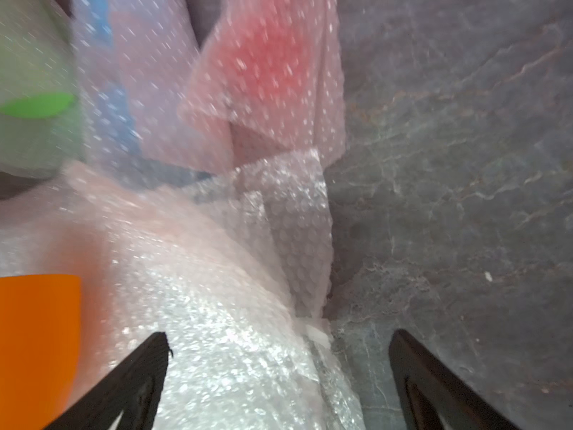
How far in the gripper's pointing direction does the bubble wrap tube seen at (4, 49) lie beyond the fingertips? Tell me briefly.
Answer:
Still 150 mm.
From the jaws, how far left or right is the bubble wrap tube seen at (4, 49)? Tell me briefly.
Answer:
It comes to 208 mm to the left.
